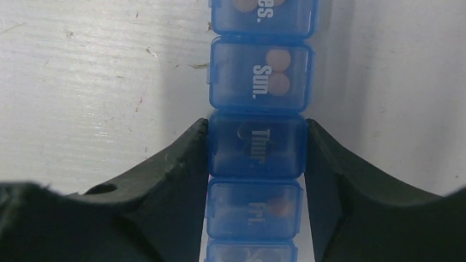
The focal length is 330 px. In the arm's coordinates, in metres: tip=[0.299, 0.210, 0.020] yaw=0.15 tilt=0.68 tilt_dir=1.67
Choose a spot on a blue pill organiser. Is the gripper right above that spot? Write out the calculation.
Blue pill organiser: at (245, 209)
Going straight down, the gripper lands at: (257, 126)
Offset right in the picture ≈ -0.005 m
Offset up in the picture ≈ -0.029 m
Picture right, in the arm's axes = (cos(yaw), sin(yaw)) = (cos(0.15), sin(0.15)) = (0.989, 0.149)
Picture up, in the arm's axes = (-sin(yaw), cos(yaw)) = (-0.149, 0.989)
Move = offset right * picture right + offset up * picture up = -0.005 * (0.989, 0.149) + (-0.029) * (-0.149, 0.989) = (-0.001, -0.029) m
Target = tip + move = (0.299, 0.210) + (-0.001, -0.029) = (0.298, 0.181) m
Length of the move = sqrt((-0.001)^2 + (-0.029)^2) = 0.029 m
Lined up (within 0.02 m)? 0.029 >= 0.02, so no
